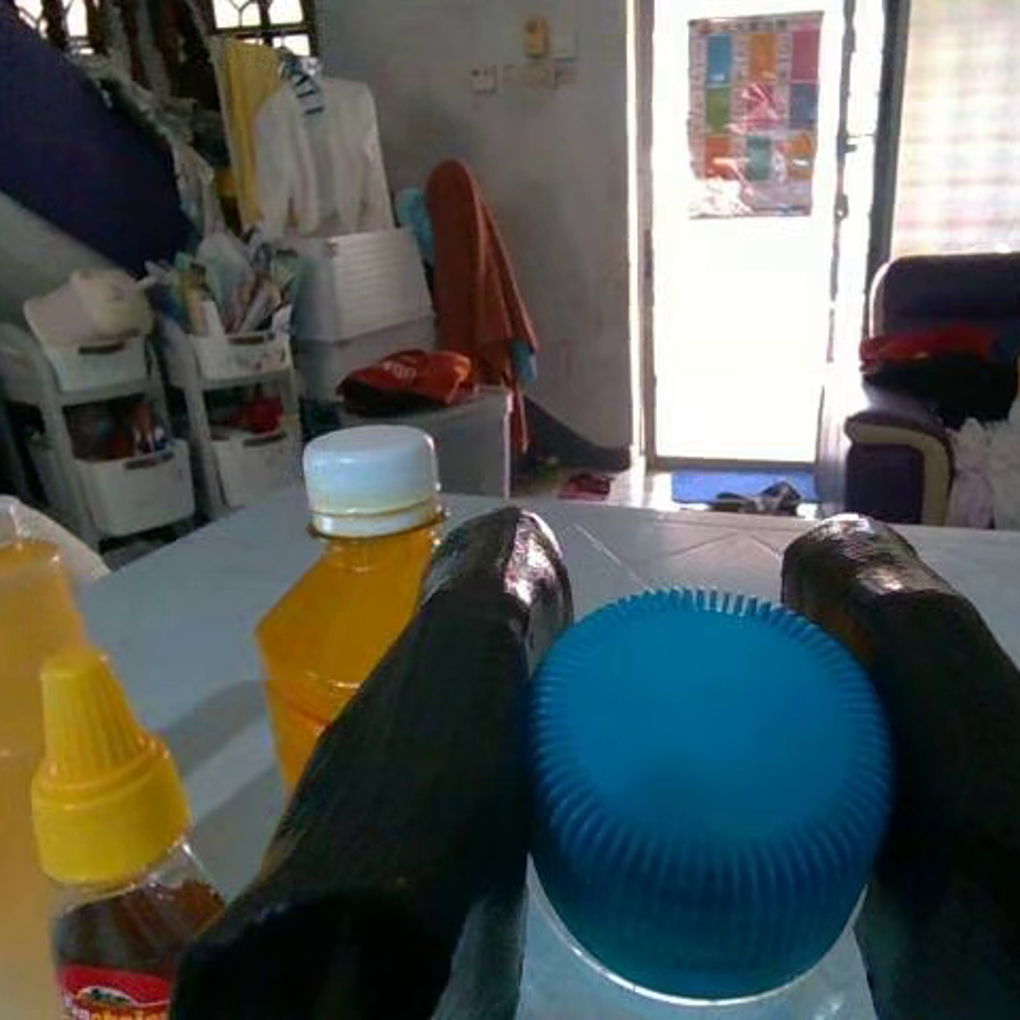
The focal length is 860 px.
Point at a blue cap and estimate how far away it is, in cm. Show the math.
Location: (712, 744)
Edge pixels: (536, 794), (889, 794)
Span in the image = 889 − 536 = 353 px
Physical span ≈ 2.6 cm
Depth = focal length × physical span ÷ span in the image = 860 × 2.6 ÷ 353 = 6.3 cm
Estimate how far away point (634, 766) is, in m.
0.064
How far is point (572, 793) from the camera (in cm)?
6.3
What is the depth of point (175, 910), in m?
0.202
